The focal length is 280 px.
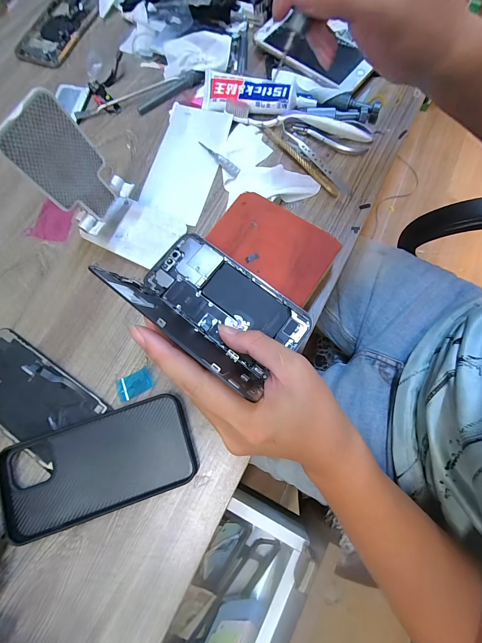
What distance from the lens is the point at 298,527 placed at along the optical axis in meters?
0.403

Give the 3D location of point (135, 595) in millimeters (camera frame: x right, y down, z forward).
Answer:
(-86, 226, 228)

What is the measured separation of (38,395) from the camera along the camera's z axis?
0.282 m

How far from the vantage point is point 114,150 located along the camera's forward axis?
369 mm

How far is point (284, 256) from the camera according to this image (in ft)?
0.878

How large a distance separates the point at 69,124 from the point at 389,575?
467mm

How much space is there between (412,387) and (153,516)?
1.056ft

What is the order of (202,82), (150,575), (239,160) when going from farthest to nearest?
(202,82) → (239,160) → (150,575)

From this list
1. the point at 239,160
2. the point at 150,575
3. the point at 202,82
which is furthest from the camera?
the point at 202,82

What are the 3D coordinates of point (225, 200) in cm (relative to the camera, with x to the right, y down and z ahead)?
(-1.7, -14.1, 33.9)

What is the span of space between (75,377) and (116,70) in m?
0.407

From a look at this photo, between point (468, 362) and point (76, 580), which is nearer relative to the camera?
point (76, 580)

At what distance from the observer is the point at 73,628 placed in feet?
0.733

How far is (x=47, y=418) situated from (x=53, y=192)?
20.4 centimetres

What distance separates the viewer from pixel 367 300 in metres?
0.454

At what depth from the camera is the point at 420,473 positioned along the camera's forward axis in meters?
0.323

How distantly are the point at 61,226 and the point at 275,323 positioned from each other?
27.5 centimetres

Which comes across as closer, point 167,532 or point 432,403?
point 167,532

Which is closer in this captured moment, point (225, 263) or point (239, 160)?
point (225, 263)

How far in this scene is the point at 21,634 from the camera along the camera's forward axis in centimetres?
22.4

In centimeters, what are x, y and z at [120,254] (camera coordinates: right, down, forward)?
(-13.0, -7.2, 31.9)

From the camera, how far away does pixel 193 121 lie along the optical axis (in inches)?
14.40

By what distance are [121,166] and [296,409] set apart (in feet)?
1.158
